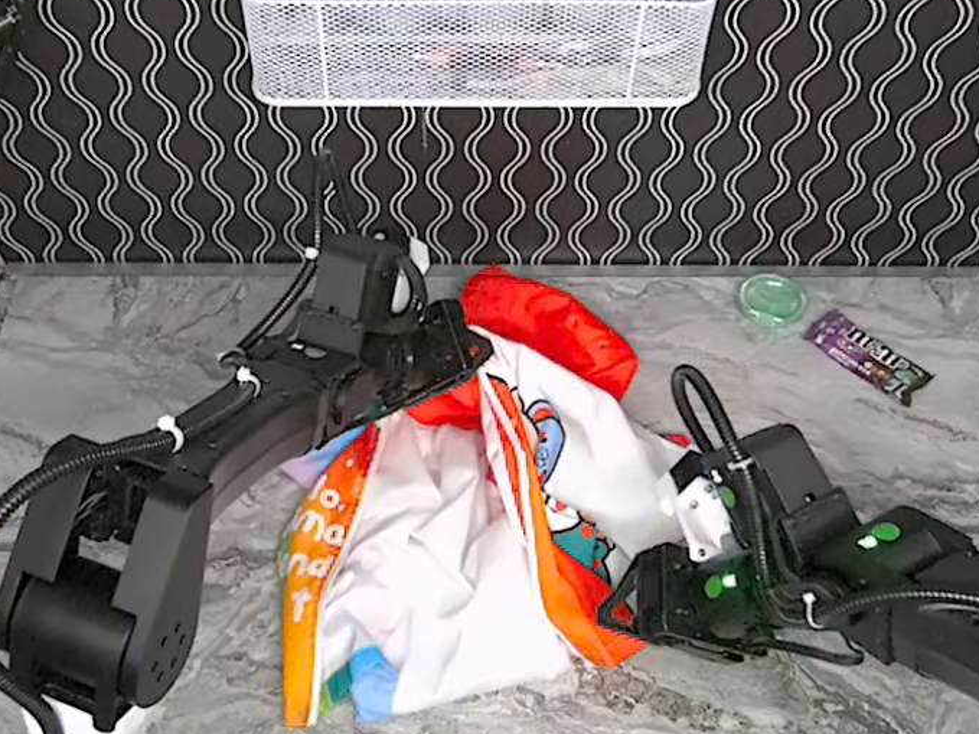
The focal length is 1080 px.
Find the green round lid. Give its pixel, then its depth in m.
(777, 306), 1.180 m
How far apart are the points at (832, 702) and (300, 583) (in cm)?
46.6
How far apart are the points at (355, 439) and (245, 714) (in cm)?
27.7
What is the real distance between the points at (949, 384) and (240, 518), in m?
0.741
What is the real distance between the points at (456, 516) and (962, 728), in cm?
45.6
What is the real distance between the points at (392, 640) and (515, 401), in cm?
23.6
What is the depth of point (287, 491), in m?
1.041
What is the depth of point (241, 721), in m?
0.903
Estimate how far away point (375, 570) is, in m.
0.954
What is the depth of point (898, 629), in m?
0.580
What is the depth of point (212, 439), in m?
0.628
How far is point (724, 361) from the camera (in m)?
1.146
